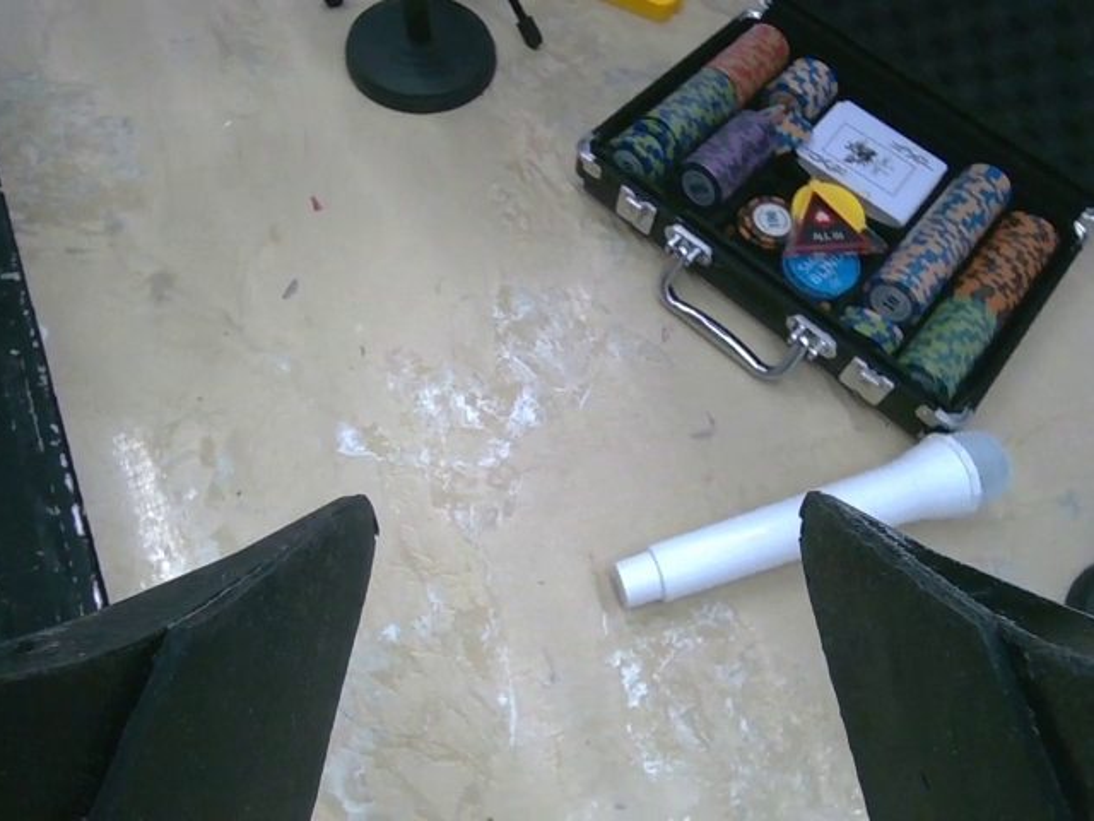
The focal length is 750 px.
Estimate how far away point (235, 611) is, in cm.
9.0
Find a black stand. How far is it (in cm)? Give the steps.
Location: (419, 41)
Edges: (347, 56), (494, 56)
Apparent size = 494 - 347 = 147 px
Physical size ≈ 10.5 cm
Depth = focal length × physical size / apparent size = 750 × 10.5 / 147 = 53.6 cm
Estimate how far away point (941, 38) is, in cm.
51.8
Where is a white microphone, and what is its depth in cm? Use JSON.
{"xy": [947, 478], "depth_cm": 40.7}
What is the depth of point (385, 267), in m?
0.475
